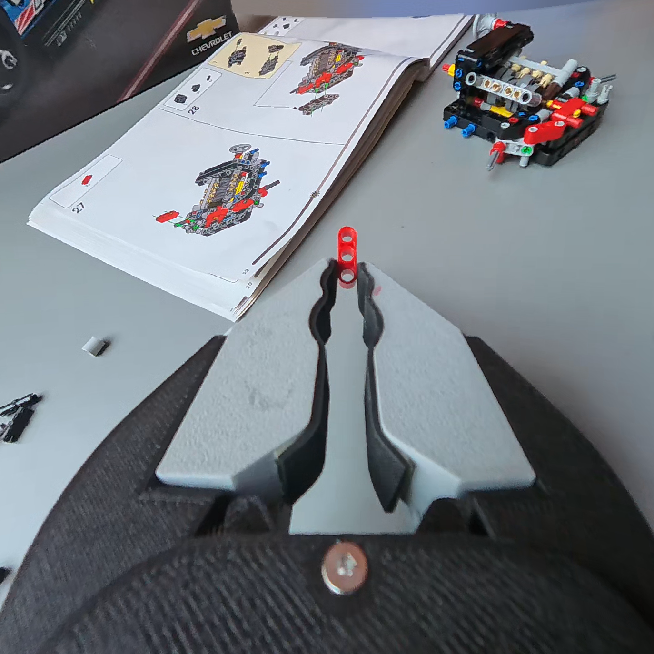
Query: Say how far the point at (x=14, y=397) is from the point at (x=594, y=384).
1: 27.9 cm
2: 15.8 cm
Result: 1
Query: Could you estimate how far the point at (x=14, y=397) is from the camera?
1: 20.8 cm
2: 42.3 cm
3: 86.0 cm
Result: 1
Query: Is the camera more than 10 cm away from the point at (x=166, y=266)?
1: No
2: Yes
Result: 2
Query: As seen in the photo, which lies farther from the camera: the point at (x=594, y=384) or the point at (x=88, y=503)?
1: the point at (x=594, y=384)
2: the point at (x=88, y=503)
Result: 1
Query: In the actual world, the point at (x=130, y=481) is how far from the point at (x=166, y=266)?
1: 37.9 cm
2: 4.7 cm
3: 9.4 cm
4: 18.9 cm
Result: 4
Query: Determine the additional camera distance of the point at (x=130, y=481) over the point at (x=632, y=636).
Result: 2.2 cm
